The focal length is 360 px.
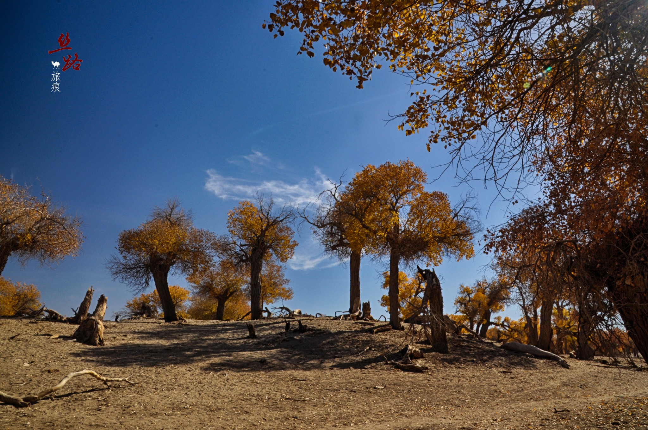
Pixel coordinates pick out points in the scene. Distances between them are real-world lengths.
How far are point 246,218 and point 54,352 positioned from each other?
15446 mm

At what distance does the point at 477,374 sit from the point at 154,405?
32.1ft

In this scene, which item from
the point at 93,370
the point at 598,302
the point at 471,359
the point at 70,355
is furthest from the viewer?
the point at 471,359

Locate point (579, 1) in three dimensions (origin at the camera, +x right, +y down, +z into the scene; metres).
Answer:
(3.79, -3.17, 5.29)

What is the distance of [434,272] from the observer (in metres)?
14.6

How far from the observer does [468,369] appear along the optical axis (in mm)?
12375

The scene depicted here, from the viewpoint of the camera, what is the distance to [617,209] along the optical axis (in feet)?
22.5

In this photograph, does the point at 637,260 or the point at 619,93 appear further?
the point at 637,260

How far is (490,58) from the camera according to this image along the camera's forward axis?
528 cm

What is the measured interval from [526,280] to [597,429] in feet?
11.8

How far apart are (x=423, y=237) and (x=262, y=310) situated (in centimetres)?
1280

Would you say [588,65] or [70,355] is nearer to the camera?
[588,65]

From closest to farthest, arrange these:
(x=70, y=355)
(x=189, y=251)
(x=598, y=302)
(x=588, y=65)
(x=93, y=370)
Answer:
(x=588, y=65), (x=598, y=302), (x=93, y=370), (x=70, y=355), (x=189, y=251)

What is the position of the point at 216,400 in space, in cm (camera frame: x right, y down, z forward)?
(-235, 405, 779)

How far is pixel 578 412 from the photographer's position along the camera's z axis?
23.2 ft

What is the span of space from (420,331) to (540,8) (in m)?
8.29

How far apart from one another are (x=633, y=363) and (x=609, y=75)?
5341 mm

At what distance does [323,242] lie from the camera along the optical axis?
2409cm

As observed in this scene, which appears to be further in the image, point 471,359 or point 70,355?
point 471,359

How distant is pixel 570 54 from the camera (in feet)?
18.4

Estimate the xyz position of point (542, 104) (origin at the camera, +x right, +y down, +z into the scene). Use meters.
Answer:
(3.74, -1.89, 6.09)

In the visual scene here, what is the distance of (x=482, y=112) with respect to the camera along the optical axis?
6539 mm

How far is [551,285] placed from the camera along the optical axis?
26.2 feet
